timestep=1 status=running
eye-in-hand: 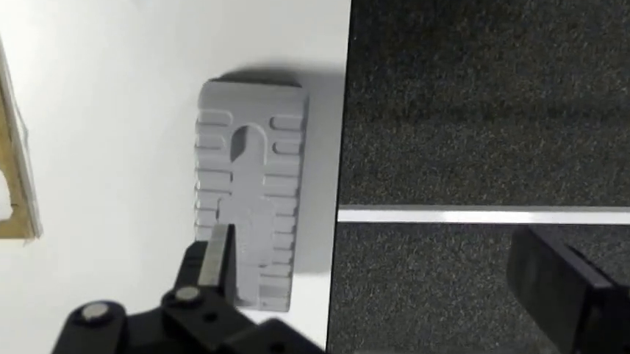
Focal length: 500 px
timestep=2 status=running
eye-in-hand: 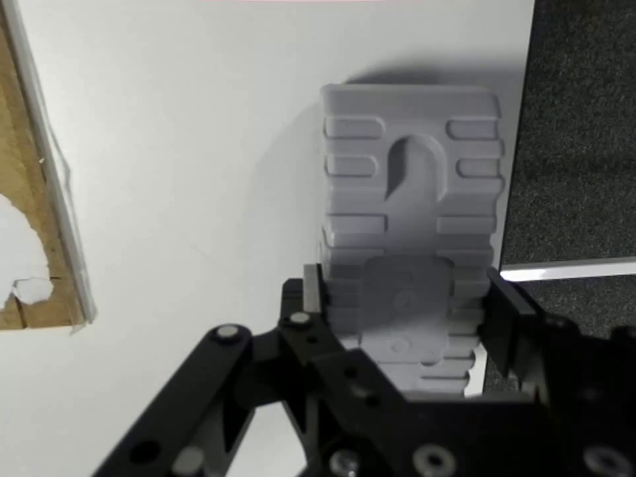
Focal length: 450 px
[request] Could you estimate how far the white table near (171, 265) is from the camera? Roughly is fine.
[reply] Approx. 20 centimeters.
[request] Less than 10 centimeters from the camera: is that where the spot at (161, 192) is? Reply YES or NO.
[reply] NO.
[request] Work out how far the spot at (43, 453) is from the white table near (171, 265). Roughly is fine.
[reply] Approx. 14 centimeters.
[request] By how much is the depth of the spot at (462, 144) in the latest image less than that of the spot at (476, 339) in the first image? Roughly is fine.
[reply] 122 centimeters.
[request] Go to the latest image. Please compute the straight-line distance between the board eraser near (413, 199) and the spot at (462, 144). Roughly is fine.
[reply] Approx. 2 centimeters.
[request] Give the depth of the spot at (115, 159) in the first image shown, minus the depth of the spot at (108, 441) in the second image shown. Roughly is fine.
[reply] 5 centimeters.
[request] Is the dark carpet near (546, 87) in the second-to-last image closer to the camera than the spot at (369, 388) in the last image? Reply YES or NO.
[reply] NO.
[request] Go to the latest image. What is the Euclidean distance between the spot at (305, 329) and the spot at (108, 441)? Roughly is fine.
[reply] Approx. 19 centimeters.
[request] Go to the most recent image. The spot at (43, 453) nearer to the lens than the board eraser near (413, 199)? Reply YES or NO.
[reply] NO.
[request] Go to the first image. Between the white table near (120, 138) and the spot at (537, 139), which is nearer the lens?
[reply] The white table near (120, 138).
